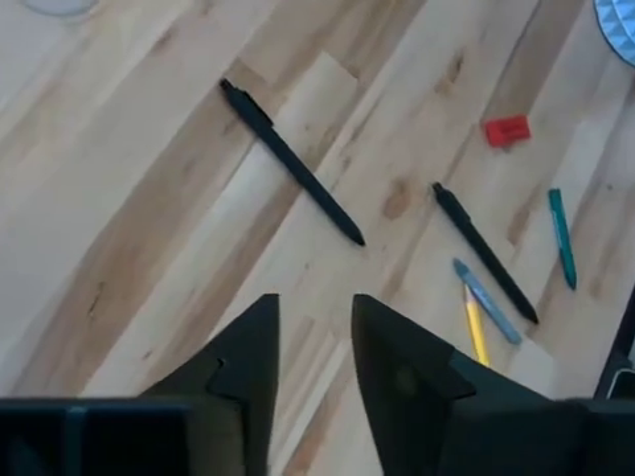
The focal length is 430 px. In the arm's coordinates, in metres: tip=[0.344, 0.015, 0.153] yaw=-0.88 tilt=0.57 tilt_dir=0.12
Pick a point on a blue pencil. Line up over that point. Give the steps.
Blue pencil: pixel (496, 315)
Where the gripper would land: (212, 303)
Offset right in the picture ≈ 0.226 m
Offset up in the picture ≈ -0.011 m
Picture right, in the arm's axes = (cos(yaw), sin(yaw)) = (cos(-0.88), sin(-0.88)) = (0.637, -0.771)
Picture up, in the arm's axes = (-sin(yaw), cos(yaw)) = (0.771, 0.637)
Move = offset right × picture right + offset up × picture up = 0.226 × (0.637, -0.771) + (-0.011) × (0.771, 0.637) = (0.135, -0.181) m
Goal = tip + move = (0.344, 0.015) + (0.135, -0.181) = (0.479, -0.166) m
Length of the move = √(0.135² + (-0.181)²) = 0.226 m
Lined up to begin with (within 0.02 m)? 0.226 ≥ 0.02, so no
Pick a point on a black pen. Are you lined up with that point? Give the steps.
Black pen: pixel (252, 114)
Where the gripper would land: (212, 303)
Offset right in the picture ≈ 0.023 m
Offset up in the picture ≈ 0.124 m
Picture right, in the arm's axes = (cos(yaw), sin(yaw)) = (cos(-0.88), sin(-0.88)) = (0.637, -0.771)
Picture up, in the arm's axes = (-sin(yaw), cos(yaw)) = (0.771, 0.637)
Move = offset right × picture right + offset up × picture up = 0.023 × (0.637, -0.771) + 0.124 × (0.771, 0.637) = (0.110, 0.061) m
Goal = tip + move = (0.344, 0.015) + (0.110, 0.061) = (0.454, 0.076) m
Length of the move = √(0.110² + 0.061²) = 0.126 m
Lined up (within 0.02 m)? 0.126 ≥ 0.02, so no
